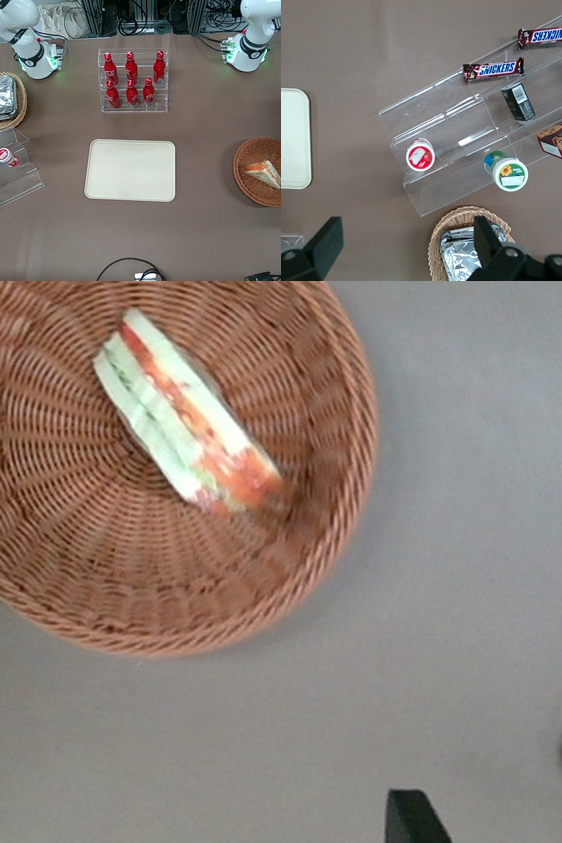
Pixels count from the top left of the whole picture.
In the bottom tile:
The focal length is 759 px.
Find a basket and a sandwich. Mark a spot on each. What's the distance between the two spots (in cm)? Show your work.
Basket: at (24, 467), depth ≈ 53.3 cm
Sandwich: at (186, 436), depth ≈ 42.1 cm
Offset across the image ≈ 12.0 cm
Depth offset = 53.3 - 42.1 = 11.2 cm
Total distance = sqrt(offset across the image^2 + depth offset^2) = sqrt(12.0^2 + 11.2^2) = 16.4 cm
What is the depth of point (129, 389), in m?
0.466
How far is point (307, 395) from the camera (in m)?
0.516
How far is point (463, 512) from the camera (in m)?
0.548
